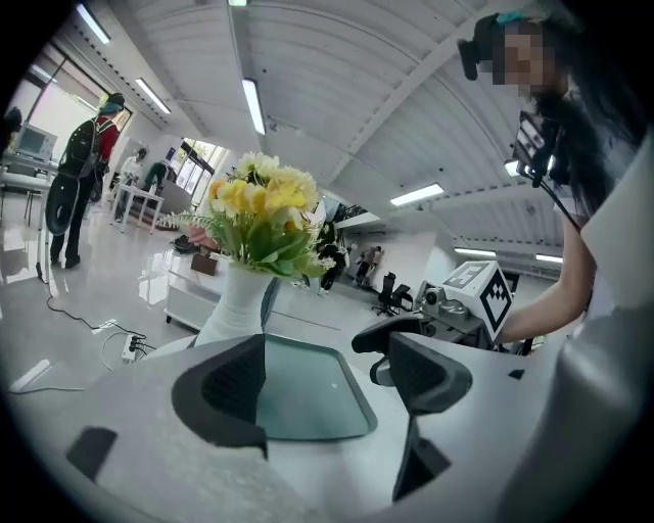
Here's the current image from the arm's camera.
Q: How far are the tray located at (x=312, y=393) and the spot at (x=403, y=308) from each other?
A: 4.37 m
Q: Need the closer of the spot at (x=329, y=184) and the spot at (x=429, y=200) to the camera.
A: the spot at (x=429, y=200)
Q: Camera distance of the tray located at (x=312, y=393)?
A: 0.23 m
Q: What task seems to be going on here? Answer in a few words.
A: Handling items on a table with grippers
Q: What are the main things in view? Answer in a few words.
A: Flowers in a vase, a tray, gripper jaws, people, an office chair
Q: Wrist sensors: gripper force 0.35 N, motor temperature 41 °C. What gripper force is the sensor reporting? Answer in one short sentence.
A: The gripper force is 0.35 N.
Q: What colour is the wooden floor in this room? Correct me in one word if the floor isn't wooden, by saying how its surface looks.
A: Shiny
